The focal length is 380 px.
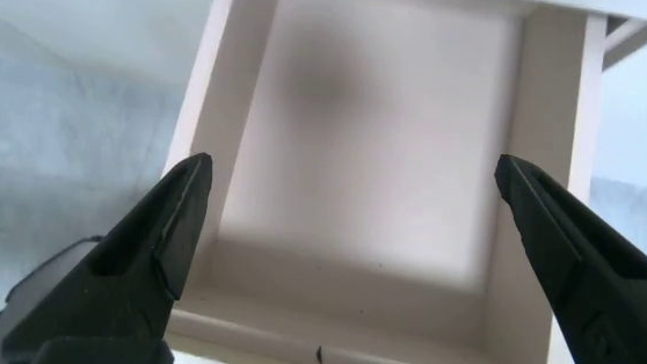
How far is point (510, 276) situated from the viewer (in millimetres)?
390

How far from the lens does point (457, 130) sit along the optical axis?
1.519 feet

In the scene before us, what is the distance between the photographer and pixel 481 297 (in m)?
0.437

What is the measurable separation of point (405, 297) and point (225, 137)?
0.913 feet

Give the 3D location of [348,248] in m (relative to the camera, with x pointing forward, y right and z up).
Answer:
(0.457, 0.030, -0.080)

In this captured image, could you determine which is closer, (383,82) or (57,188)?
(383,82)

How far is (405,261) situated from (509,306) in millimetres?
119

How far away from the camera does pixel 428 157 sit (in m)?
0.468

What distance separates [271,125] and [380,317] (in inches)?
10.50

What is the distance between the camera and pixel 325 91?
48.2 cm

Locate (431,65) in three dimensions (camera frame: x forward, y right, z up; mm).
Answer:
(463, 134, 144)

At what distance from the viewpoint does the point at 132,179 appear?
0.840 metres

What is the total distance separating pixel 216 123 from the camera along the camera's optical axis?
0.407m

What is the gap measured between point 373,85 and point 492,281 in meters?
0.271

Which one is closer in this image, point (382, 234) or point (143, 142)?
point (382, 234)

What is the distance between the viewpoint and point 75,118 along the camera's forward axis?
2.844 feet

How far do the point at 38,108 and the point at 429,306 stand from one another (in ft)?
3.115

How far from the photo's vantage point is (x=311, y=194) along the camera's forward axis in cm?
47.4

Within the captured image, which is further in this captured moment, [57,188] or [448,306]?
[57,188]

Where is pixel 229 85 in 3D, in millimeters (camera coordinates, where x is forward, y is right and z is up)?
(414, -104, 106)

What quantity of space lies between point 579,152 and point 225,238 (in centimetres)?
37.7
